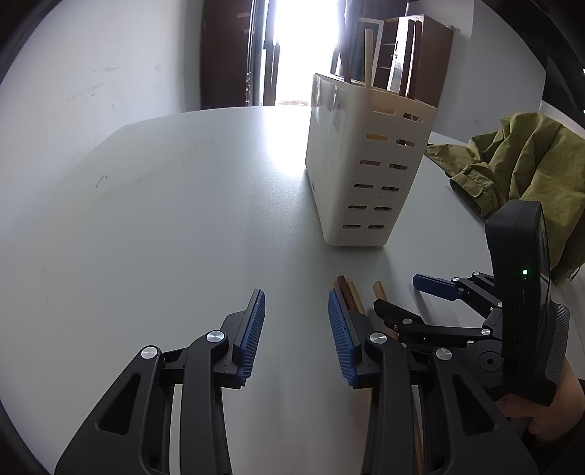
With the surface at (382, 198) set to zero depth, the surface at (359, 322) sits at -105 mm.
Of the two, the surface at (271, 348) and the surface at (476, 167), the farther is the surface at (476, 167).
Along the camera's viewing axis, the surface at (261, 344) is 161 mm out.
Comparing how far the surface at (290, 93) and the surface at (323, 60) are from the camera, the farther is the surface at (290, 93).
